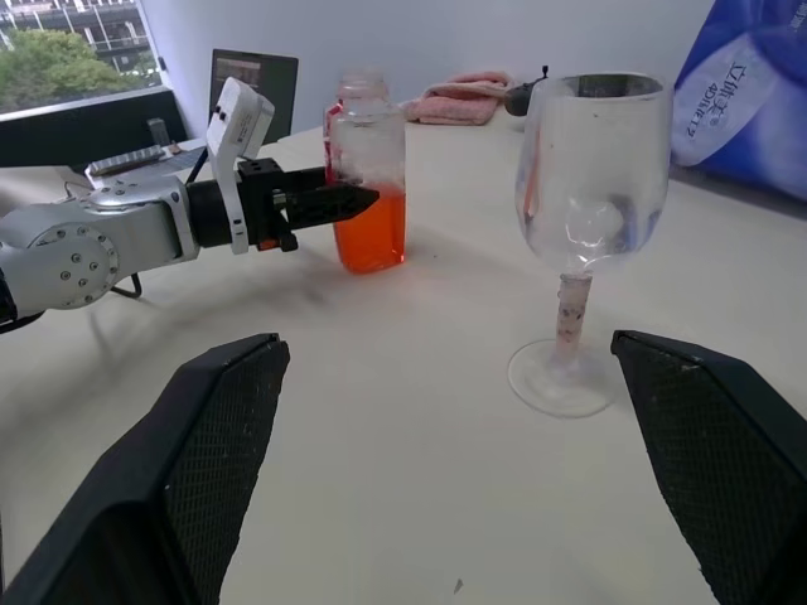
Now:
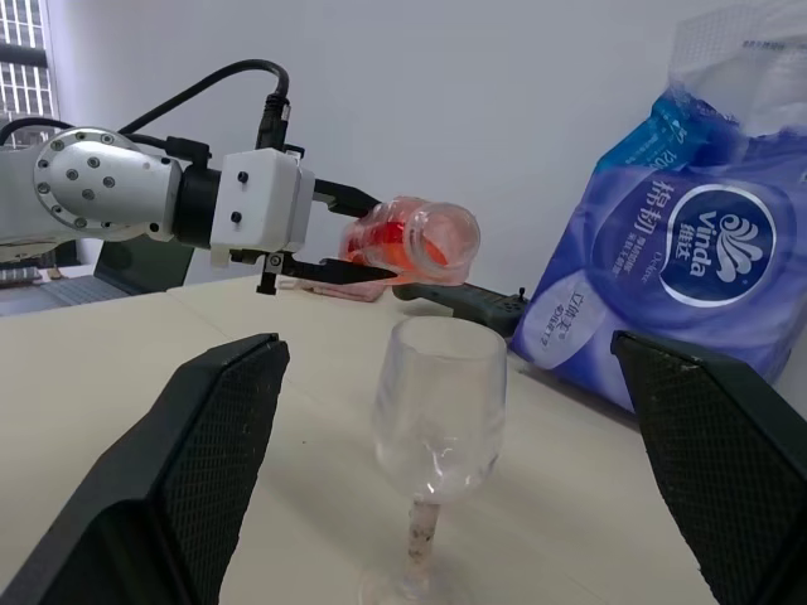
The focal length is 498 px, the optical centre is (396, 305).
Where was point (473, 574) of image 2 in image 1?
hidden
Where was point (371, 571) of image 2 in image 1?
[519, 357]
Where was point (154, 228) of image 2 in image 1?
moved
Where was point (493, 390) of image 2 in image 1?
[655, 142]
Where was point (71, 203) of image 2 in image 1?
moved
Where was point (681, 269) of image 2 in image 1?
out of view
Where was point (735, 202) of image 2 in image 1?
out of view
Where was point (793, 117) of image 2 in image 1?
out of view
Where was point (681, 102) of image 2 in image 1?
out of view
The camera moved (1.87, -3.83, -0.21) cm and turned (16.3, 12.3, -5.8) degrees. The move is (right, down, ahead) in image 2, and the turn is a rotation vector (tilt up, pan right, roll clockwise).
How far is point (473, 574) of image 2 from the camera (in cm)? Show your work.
Match in image 1: hidden, so can't triangulate
Depth ≈ 31.5 cm
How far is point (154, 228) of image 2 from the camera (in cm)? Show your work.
Match in image 1: it moved, so can't triangulate
Depth ≈ 28.8 cm
